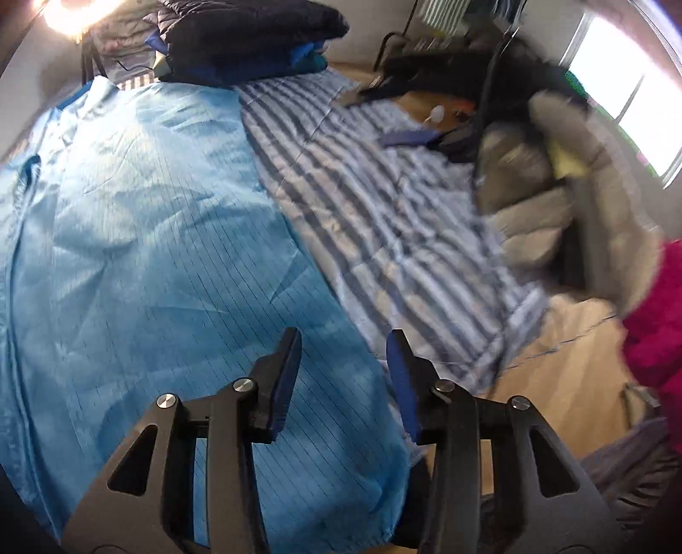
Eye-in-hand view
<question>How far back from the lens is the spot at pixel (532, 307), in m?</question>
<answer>Around 0.219 m.</answer>
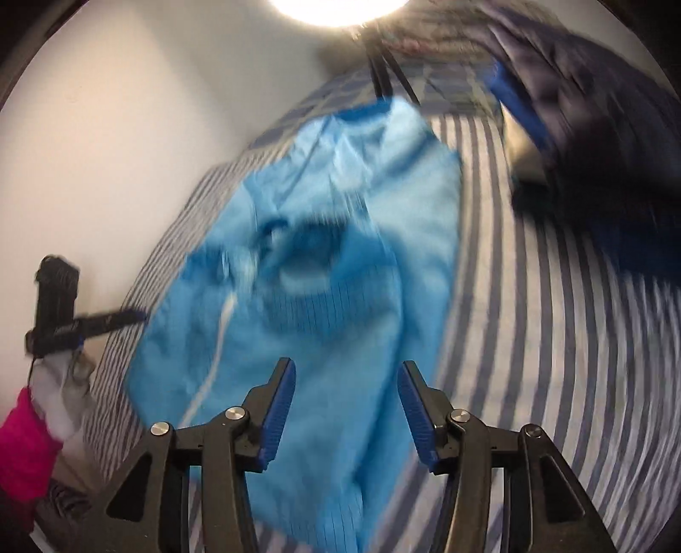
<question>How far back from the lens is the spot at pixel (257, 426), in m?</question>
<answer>Around 0.071 m.</answer>
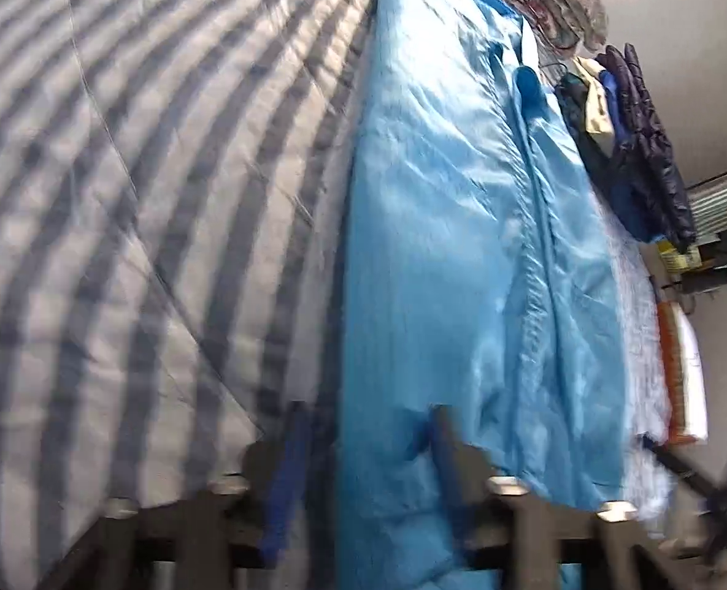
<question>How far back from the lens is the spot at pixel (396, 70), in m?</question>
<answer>Around 0.193 m.</answer>
